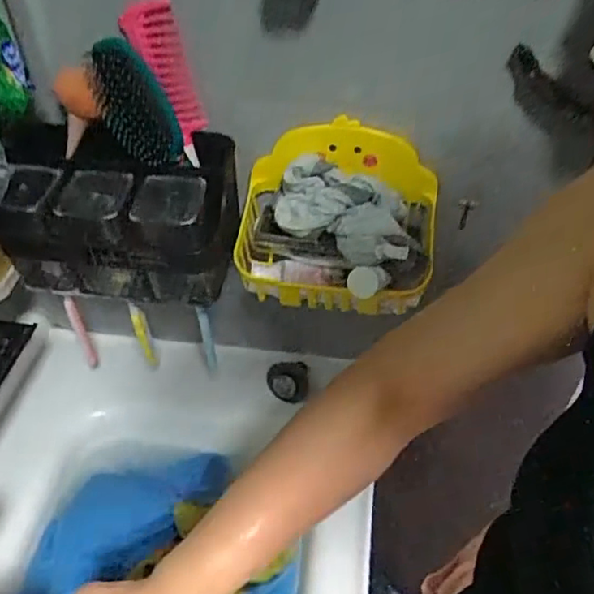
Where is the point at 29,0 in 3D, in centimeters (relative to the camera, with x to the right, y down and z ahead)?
(-26.2, -29.1, 59.4)

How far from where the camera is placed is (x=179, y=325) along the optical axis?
810mm

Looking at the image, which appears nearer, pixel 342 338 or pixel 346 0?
pixel 346 0

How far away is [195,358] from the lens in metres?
0.827

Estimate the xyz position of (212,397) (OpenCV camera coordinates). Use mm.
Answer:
(-112, 132, 799)

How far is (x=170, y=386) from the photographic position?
808 mm

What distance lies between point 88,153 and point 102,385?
0.348 m

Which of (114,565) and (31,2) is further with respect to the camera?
(114,565)

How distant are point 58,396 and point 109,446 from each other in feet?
0.300

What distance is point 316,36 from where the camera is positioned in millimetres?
544

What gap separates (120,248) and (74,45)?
0.872ft

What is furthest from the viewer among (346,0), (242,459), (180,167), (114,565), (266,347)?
(266,347)

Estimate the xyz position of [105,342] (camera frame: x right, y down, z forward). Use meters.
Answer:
(-0.269, 0.063, 0.849)

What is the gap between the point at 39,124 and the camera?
0.640m

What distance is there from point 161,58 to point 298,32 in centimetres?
13.2

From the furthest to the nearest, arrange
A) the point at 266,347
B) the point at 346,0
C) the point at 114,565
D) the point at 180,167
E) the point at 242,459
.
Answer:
the point at 266,347 → the point at 242,459 → the point at 114,565 → the point at 180,167 → the point at 346,0

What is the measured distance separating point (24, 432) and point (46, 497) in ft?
0.276

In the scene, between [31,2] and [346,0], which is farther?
[31,2]

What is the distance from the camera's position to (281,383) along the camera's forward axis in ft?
2.531

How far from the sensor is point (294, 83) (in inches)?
23.37

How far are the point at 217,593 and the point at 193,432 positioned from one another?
1.255ft

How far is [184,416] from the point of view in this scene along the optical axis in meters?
0.790

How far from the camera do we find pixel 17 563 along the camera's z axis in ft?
2.151
